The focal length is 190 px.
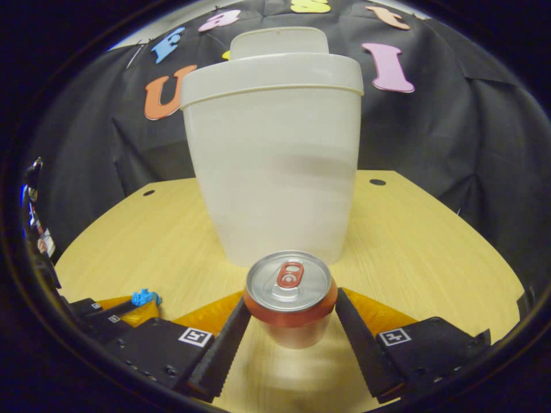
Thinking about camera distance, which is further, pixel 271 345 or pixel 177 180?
pixel 177 180

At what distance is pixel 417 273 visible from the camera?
192mm

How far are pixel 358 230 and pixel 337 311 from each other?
228 mm

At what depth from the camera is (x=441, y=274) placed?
172mm

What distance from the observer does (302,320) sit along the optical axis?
0.315 feet

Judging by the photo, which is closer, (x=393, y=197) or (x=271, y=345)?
(x=271, y=345)

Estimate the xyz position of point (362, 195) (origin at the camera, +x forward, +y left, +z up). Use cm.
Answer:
(44.0, -22.6, 3.5)

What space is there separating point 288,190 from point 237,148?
0.234 ft

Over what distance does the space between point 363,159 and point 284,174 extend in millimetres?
554

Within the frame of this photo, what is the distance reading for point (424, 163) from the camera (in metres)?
0.532

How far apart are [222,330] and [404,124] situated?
2.534ft

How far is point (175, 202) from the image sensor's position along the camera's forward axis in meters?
0.499

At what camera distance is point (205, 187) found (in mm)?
196

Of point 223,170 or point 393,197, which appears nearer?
point 223,170

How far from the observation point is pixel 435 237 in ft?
0.812

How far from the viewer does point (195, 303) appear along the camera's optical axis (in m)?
0.195

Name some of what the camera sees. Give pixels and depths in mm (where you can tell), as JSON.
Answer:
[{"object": "desktop garbage bin", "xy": [274, 166], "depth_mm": 177}, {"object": "red pop can", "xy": [290, 295], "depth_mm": 104}, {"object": "lid", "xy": [278, 41]}]

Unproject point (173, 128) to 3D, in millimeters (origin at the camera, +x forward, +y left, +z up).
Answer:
(654, 468, 391)
